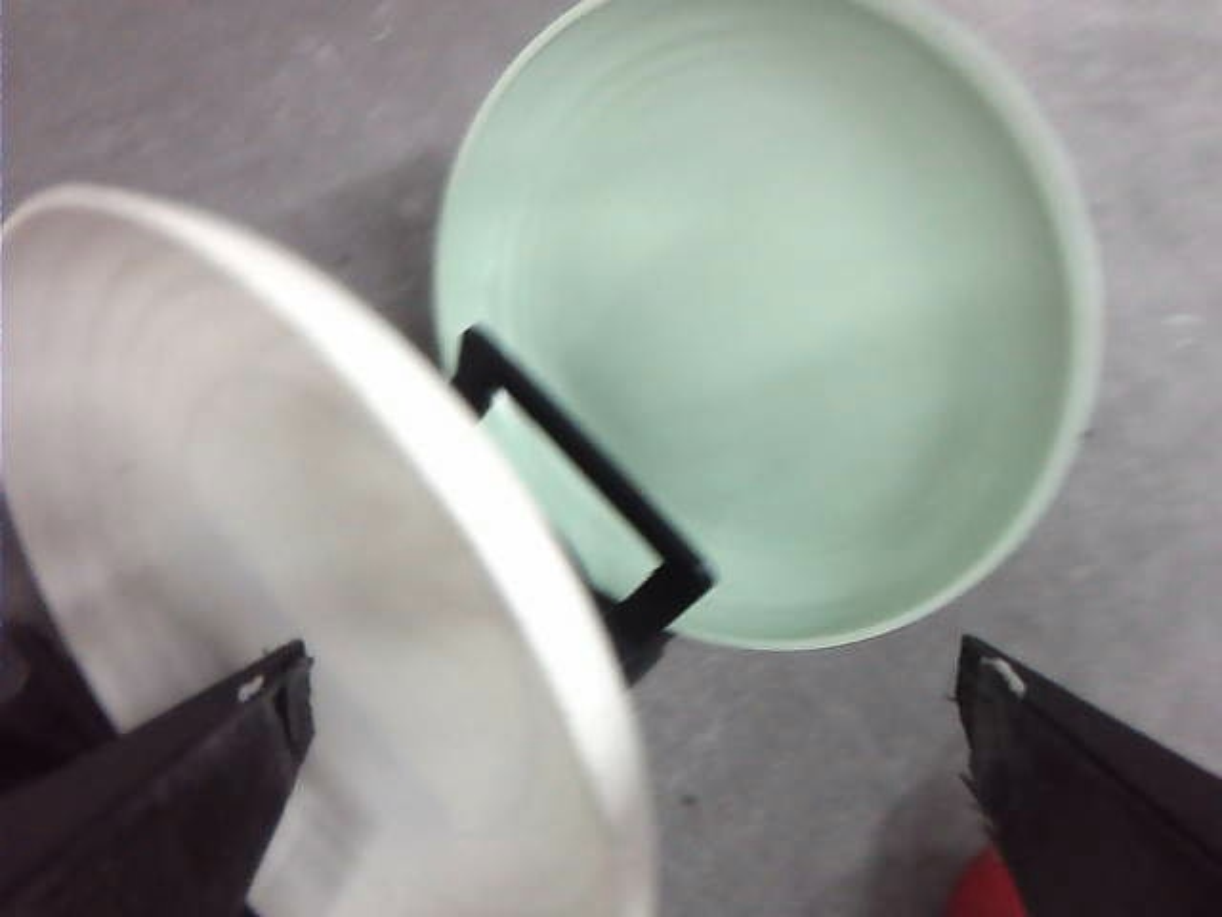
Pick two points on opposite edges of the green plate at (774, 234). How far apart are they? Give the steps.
Real size ≈ 19.6 cm
Edge pixels: (438, 323), (1098, 323)
Apparent size = 1098 − 438 = 660 px
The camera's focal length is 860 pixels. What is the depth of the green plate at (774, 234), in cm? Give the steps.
Depth = focal length × real size / apparent size = 860 × 19.6 / 660 = 25.5 cm
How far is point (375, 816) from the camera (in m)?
0.221
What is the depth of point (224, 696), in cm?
10.5
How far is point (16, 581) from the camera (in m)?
0.289
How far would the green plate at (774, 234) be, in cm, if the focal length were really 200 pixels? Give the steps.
Depth = focal length × real size / apparent size = 200 × 19.6 / 660 = 5.9 cm
